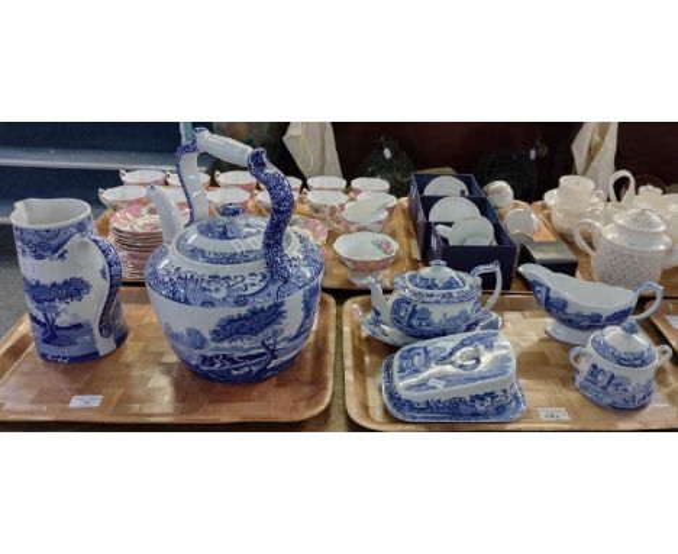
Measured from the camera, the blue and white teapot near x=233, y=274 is 4 ft away.
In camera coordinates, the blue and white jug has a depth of 4 ft.
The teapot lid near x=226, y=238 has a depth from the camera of 4 ft.
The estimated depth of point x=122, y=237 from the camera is 5 ft.
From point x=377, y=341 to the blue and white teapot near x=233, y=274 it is 1 ft.
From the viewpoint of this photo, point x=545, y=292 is 4 ft away.
